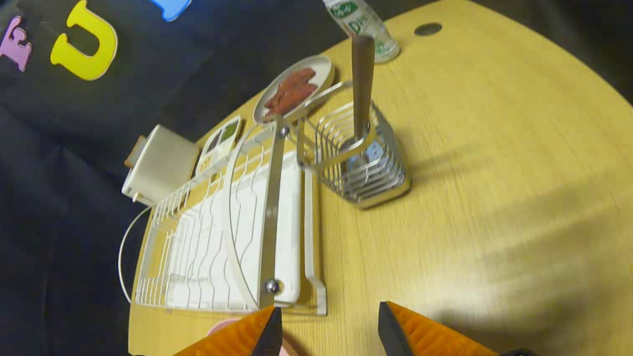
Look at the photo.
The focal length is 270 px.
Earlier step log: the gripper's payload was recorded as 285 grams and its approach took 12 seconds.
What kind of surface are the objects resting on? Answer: They are resting on a light wood-coloured table.
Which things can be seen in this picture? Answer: There is a white wire rack, a small wire basket with an upright utensil, a plate with reddish food, a white and green container, colourful letters and orange-tipped gripper fingers.
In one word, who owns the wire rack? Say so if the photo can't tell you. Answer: Unknown
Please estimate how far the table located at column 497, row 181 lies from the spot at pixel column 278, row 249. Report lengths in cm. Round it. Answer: 25 cm
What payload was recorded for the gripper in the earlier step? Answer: 285 grams
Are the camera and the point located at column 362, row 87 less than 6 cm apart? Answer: no
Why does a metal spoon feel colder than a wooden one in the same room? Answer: Metal conducts heat away from your hand faster than wood does.
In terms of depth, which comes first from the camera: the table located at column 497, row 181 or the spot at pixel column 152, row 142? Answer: the table located at column 497, row 181
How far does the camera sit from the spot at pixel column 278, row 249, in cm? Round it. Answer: 31 cm
